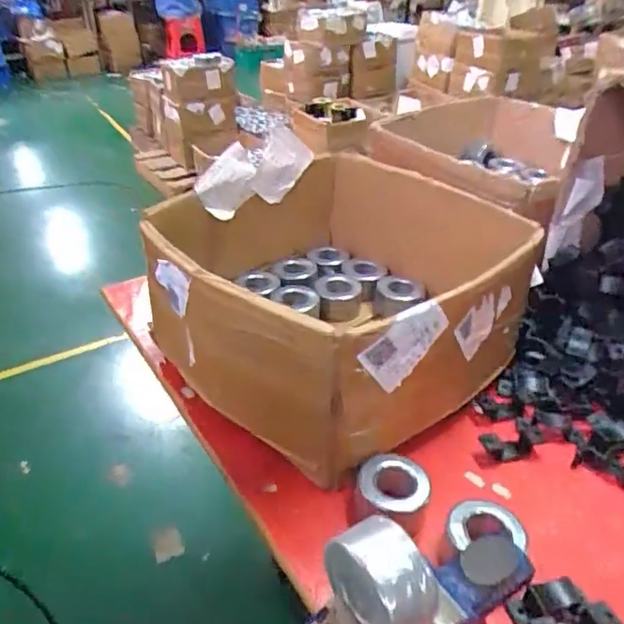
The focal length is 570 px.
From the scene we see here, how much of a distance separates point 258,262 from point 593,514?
50.3 cm

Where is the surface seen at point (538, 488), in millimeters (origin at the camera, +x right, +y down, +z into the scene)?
(210, 164, 540)

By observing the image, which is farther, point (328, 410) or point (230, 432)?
point (230, 432)

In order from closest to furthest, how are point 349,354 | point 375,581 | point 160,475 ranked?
point 375,581
point 349,354
point 160,475

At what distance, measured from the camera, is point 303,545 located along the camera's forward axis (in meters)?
0.504

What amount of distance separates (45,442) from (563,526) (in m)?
1.458

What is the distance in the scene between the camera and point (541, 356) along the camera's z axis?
64.7 centimetres

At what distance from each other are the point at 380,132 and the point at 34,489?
1317 mm

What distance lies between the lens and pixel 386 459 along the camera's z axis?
512 mm

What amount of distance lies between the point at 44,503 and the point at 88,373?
36.9 centimetres

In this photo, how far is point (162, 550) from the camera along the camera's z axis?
1.275m

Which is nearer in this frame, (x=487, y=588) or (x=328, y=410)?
(x=487, y=588)

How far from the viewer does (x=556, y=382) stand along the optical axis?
2.065 ft

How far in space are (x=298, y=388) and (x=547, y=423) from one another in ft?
0.930

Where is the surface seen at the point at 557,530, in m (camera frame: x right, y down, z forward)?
(0.212, 0.189, 0.503)

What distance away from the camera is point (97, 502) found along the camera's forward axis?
1500 mm

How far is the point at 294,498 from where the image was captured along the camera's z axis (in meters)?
0.526

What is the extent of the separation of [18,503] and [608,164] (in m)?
1.556

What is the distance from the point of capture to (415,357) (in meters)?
0.482

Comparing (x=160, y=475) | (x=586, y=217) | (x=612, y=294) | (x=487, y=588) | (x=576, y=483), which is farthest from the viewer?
(x=160, y=475)

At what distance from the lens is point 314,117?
2581mm

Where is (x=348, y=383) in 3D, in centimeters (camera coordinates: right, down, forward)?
(2.9, 5.7, 45.7)

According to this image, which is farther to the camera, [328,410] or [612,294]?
[612,294]
